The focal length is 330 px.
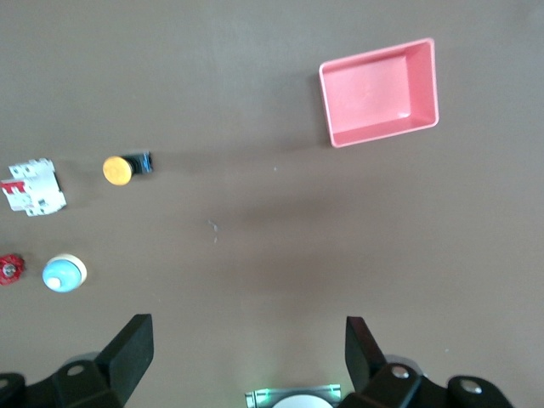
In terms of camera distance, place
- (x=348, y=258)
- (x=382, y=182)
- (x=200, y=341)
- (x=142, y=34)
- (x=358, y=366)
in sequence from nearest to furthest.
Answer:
(x=358, y=366) < (x=142, y=34) < (x=382, y=182) < (x=348, y=258) < (x=200, y=341)

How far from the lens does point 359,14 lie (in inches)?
17.91

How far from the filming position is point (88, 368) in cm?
10.7

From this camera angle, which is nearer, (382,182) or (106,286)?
(382,182)

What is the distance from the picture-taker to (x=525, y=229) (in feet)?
1.84

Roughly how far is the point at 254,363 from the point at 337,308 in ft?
0.67

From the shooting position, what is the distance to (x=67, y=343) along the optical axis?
636 millimetres

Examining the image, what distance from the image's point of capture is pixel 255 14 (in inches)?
17.90

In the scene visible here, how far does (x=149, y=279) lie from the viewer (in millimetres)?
590

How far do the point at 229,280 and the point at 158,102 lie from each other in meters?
0.32

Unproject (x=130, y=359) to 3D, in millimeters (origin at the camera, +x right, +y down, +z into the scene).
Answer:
(-56, 60, 126)

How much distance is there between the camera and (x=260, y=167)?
1.723 feet

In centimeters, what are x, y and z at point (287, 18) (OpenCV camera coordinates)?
(1.9, -26.1, 45.6)

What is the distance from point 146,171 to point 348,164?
0.31 metres

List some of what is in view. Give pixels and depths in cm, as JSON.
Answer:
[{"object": "pink box", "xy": [380, 92], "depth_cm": 48.6}, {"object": "yellow button", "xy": [121, 168], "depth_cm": 44.4}]

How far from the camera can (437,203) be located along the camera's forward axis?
54.6 centimetres

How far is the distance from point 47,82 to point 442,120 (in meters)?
0.60
